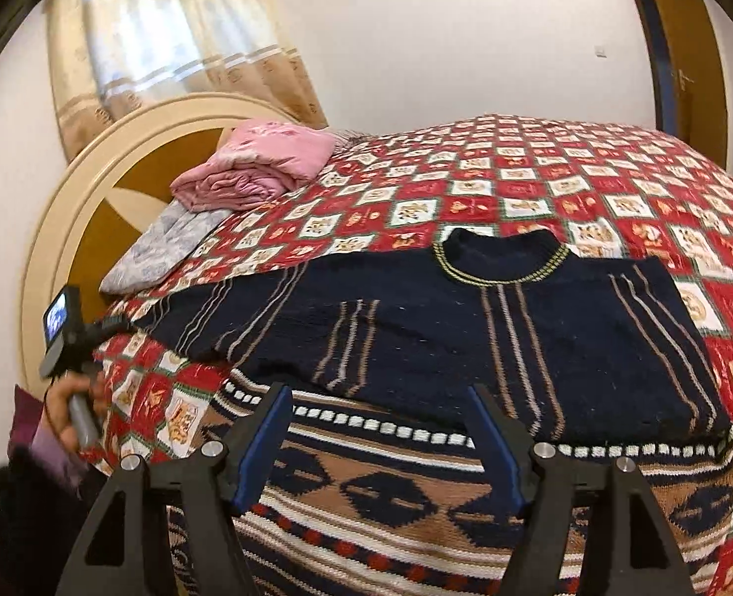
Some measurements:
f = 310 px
When the spot at pixel [146, 117] and the spot at pixel [503, 234] are compared by distance to the camera, the closer is the spot at pixel [503, 234].
When the spot at pixel [519, 523] and the spot at pixel [115, 352] are compared by distance to the camera, the closer is the spot at pixel [519, 523].
When the spot at pixel [420, 407] and the spot at pixel [193, 188] are compared by distance to the camera, the closer is the spot at pixel [420, 407].
From the viewpoint of this photo, the spot at pixel [296, 262] is 49 cm away.
The direct distance between the spot at pixel [503, 234] and the spot at pixel [115, 352] works out to 75 cm.
